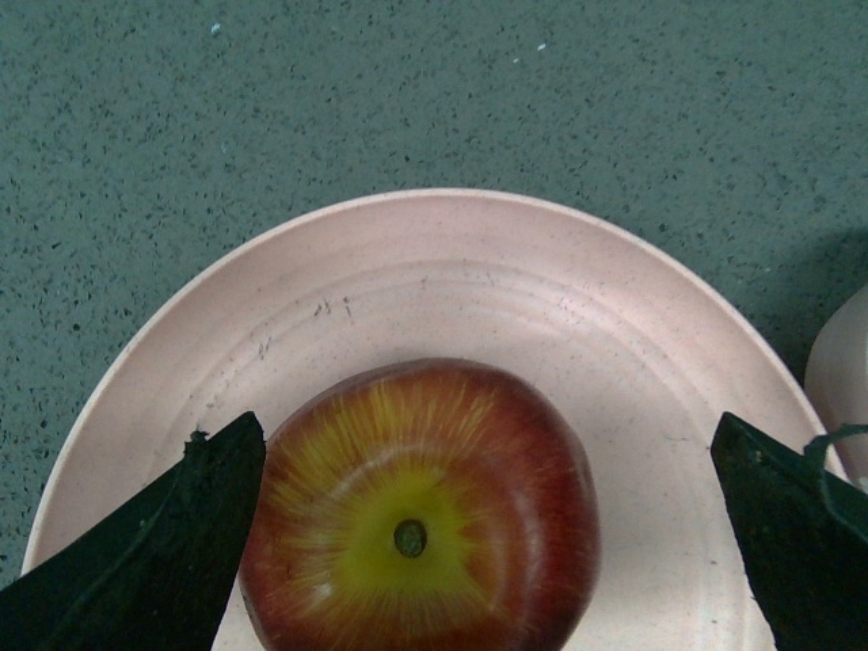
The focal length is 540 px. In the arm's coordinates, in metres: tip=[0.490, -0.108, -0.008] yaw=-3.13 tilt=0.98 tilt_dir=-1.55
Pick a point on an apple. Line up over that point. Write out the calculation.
Apple: at (426, 521)
Going straight down, the gripper lands at: (487, 431)
Offset right in the picture ~ -0.011 m
Offset up in the picture ~ -0.016 m
Picture right, in the arm's axes = (cos(yaw), sin(yaw)) = (cos(-3.13), sin(-3.13)) = (-1.000, -0.012)
Picture up, in the arm's axes = (-sin(yaw), cos(yaw)) = (0.012, -1.000)
Move = offset right * picture right + offset up * picture up = -0.011 * (-1.000, -0.012) + (-0.016) * (0.012, -1.000) = (0.011, 0.016) m
Goal = tip + move = (0.490, -0.108) + (0.011, 0.016) = (0.501, -0.092) m
Length of the move = sqrt(0.011**2 + 0.016**2) = 0.019 m
Lined up before the move (within 0.02 m)? 0.019 < 0.02, so yes
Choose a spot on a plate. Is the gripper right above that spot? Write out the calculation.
Plate: at (525, 285)
Going straight down, the gripper lands at: (487, 431)
Offset right in the picture ~ 0.020 m
Offset up in the picture ~ 0.066 m
Picture right, in the arm's axes = (cos(yaw), sin(yaw)) = (cos(-3.13), sin(-3.13)) = (-1.000, -0.012)
Picture up, in the arm's axes = (-sin(yaw), cos(yaw)) = (0.012, -1.000)
Move = offset right * picture right + offset up * picture up = 0.020 * (-1.000, -0.012) + 0.066 * (0.012, -1.000) = (-0.019, -0.066) m
Goal = tip + move = (0.490, -0.108) + (-0.019, -0.066) = (0.471, -0.174) m
Length of the move = sqrt((-0.019)**2 + (-0.066)**2) = 0.069 m
Lined up (within 0.02 m)? 0.069 >= 0.02, so no
